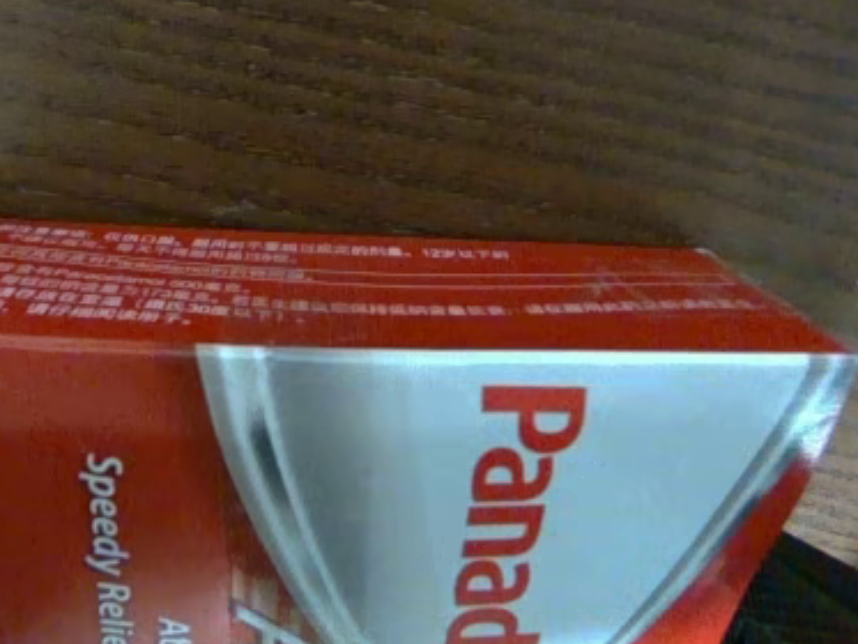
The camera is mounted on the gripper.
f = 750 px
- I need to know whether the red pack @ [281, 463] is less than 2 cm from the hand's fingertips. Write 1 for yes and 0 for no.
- 0
